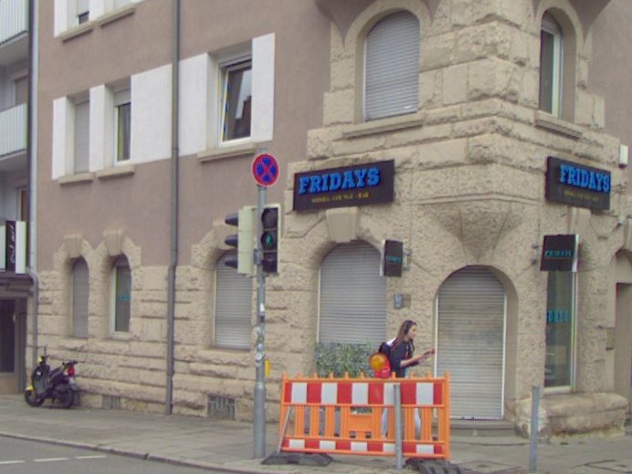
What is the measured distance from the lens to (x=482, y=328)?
13904 millimetres

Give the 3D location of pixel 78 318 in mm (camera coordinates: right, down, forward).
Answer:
(-5376, 1731, 19994)

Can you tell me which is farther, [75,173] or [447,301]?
[75,173]

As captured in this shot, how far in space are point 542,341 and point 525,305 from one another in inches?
24.7

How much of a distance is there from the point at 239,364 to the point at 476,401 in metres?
4.32

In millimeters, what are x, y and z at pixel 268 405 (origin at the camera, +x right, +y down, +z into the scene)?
(-828, 2777, 15476)

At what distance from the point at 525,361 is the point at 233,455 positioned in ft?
15.1

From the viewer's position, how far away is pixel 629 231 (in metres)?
16.4

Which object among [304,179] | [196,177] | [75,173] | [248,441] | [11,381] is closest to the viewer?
[248,441]

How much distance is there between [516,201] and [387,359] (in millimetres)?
2805

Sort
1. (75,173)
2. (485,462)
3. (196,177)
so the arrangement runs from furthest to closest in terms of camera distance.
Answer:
1. (75,173)
2. (196,177)
3. (485,462)

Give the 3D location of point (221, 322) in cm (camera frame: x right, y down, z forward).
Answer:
(-176, 152, 1685)

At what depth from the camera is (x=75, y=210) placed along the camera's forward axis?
19.8 m

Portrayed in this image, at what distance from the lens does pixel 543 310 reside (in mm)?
14062

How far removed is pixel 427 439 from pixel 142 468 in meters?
4.02

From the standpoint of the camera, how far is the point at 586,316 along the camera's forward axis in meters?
15.6

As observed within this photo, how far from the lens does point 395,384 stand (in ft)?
36.6

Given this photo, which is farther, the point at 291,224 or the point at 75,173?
the point at 75,173

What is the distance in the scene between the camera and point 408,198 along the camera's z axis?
13.9 m

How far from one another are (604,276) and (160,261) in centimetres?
785

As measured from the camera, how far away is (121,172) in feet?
61.1

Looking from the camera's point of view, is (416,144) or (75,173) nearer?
(416,144)

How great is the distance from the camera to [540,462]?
1109 cm
